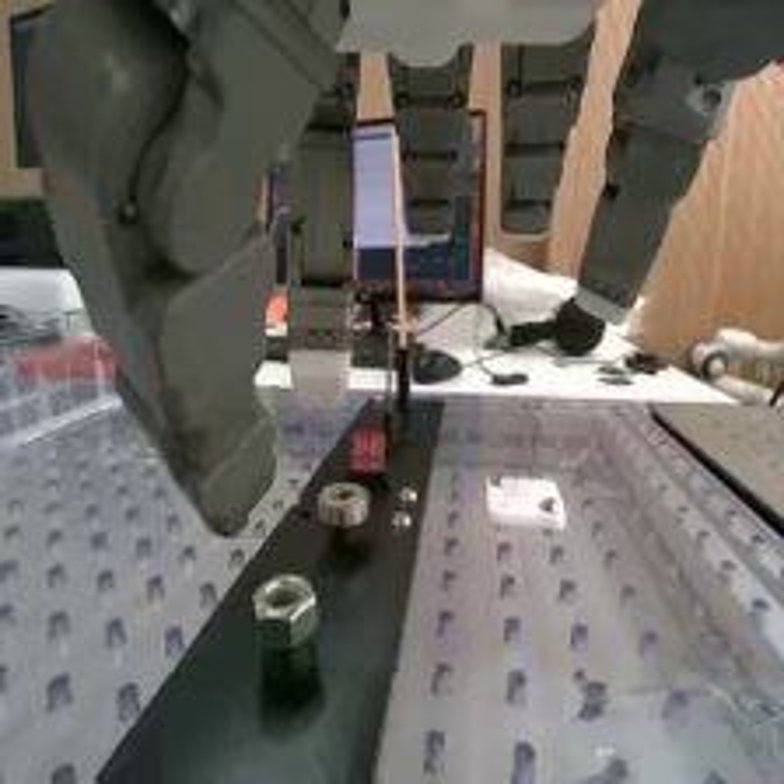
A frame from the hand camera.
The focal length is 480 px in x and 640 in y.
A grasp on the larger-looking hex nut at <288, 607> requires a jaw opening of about 1.8 cm.
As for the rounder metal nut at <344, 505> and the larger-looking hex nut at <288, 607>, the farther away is the rounder metal nut.
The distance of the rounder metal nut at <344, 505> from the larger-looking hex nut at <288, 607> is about 6.3 cm.
